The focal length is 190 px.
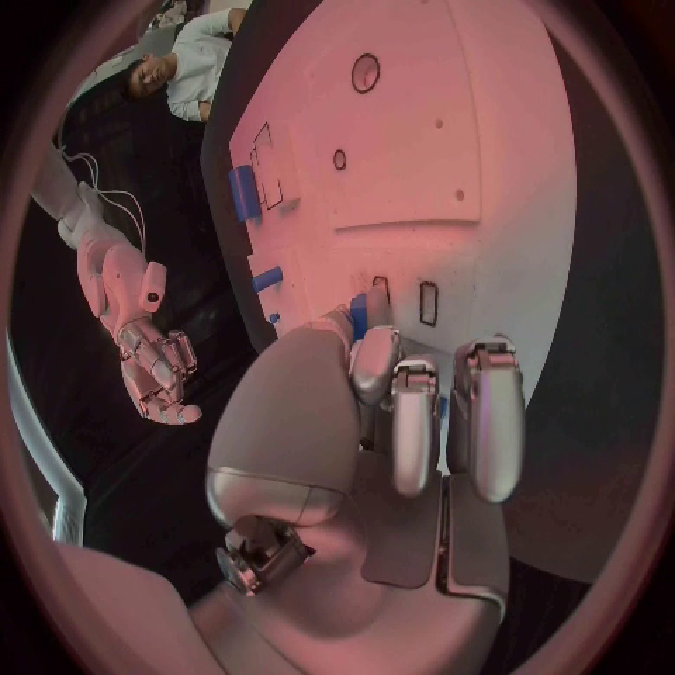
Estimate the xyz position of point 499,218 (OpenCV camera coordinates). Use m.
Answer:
(0.080, -0.048, 0.069)

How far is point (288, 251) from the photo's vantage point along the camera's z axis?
0.681ft

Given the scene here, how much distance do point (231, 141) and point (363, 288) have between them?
1.016ft

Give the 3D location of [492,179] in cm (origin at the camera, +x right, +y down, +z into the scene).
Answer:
(7.5, -6.3, 6.3)

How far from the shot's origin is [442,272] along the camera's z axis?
0.324 ft

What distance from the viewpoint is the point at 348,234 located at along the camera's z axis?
0.146 meters

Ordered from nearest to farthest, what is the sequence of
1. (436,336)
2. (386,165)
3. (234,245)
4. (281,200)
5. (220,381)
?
(386,165) → (436,336) → (281,200) → (234,245) → (220,381)

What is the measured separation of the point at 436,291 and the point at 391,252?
36 mm

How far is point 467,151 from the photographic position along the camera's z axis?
62 mm

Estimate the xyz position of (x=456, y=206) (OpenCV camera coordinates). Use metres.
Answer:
(0.058, -0.053, 0.077)

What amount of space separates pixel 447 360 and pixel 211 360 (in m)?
1.261

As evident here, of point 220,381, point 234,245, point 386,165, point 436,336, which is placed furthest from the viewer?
point 220,381

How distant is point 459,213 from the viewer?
3.08 inches

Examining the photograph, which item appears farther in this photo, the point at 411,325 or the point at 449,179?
the point at 411,325

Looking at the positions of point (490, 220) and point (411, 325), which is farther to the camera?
point (411, 325)

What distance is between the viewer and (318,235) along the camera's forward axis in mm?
172

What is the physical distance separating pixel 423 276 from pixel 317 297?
13.2cm

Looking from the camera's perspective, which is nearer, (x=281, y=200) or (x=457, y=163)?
(x=457, y=163)

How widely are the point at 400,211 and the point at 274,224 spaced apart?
17.6 centimetres

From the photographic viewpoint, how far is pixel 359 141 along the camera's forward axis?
9.7 centimetres

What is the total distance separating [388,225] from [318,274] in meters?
0.096

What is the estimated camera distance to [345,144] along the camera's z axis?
0.104 m

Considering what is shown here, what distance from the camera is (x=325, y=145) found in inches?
4.50
